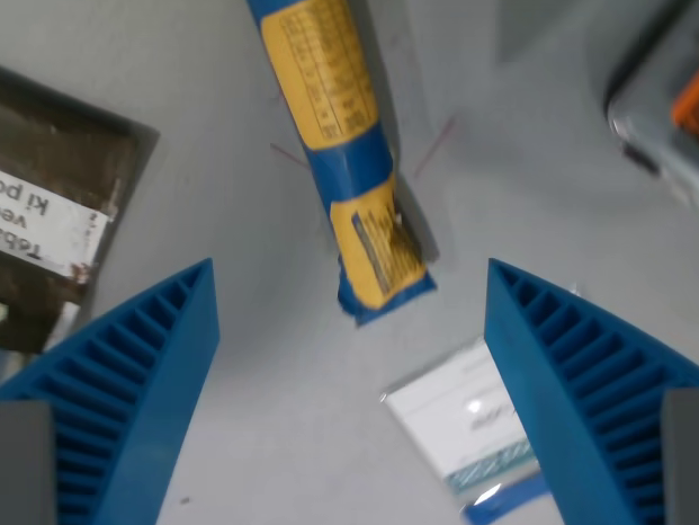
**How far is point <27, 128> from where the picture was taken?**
27.7 cm

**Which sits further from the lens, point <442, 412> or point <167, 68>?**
Point <442, 412>

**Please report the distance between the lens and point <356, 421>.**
34.0 cm

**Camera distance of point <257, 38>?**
26.9 cm

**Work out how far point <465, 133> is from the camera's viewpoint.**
28.2 cm

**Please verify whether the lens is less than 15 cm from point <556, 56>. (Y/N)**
N

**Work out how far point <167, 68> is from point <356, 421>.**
18.6 cm

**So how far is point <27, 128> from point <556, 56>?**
21.3 cm

